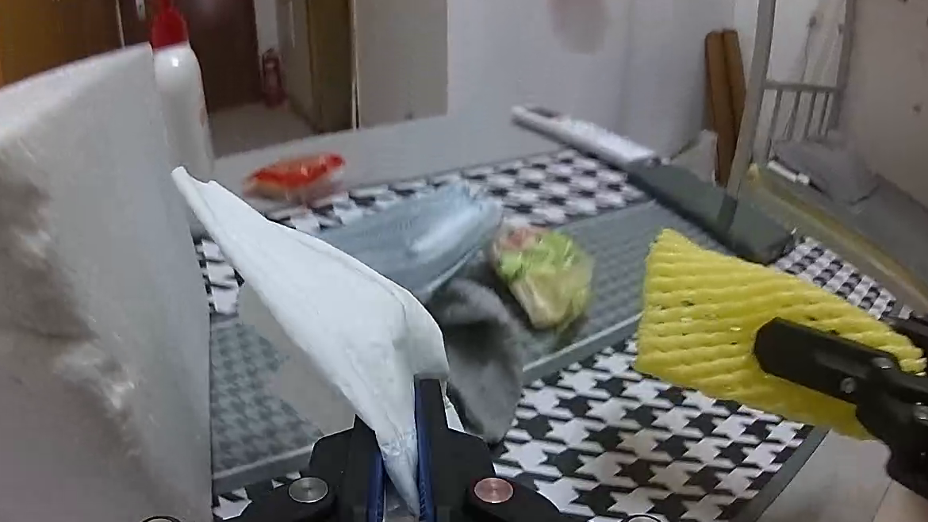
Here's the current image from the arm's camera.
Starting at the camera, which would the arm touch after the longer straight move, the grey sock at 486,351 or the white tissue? the grey sock
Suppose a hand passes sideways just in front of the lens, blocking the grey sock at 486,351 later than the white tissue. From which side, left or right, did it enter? left
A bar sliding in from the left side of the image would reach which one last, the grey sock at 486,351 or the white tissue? the grey sock
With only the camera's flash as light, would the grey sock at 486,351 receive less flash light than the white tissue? yes
